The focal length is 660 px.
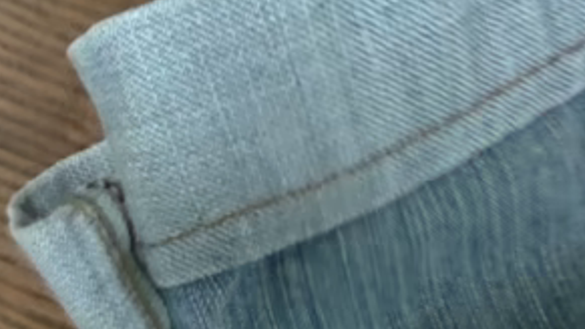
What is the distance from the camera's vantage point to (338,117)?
0.350 ft

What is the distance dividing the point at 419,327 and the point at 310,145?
36 mm

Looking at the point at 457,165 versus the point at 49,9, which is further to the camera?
the point at 457,165

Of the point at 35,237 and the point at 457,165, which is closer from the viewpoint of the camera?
the point at 35,237

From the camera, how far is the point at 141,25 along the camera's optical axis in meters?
0.096

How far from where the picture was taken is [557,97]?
0.118 meters

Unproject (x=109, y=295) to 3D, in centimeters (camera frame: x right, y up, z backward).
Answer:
(-2.6, -1.9, -9.1)

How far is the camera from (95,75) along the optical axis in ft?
0.311

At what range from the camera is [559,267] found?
12.0 centimetres

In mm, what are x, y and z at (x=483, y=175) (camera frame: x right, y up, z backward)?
(30, -2, -115)

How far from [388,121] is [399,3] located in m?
0.019

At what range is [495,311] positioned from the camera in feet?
0.385

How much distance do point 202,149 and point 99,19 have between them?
25mm

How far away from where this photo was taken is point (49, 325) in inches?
3.82

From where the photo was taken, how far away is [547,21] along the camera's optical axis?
0.116 meters

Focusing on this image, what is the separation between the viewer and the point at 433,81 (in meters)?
0.111

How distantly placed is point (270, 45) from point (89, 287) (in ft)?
0.151

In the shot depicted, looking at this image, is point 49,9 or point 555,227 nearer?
point 49,9

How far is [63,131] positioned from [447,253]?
0.065m

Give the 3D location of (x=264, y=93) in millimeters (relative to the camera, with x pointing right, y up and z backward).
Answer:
(-5, 11, -103)

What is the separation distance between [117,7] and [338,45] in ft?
0.115
